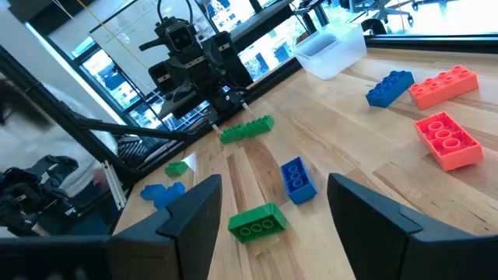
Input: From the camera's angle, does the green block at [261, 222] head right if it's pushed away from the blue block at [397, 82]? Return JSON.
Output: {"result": "no"}
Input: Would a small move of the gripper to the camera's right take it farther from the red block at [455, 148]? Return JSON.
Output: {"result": "no"}
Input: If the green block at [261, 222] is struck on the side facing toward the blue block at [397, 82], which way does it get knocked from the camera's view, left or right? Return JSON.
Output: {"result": "left"}
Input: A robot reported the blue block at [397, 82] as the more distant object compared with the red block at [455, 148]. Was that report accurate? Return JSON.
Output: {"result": "yes"}
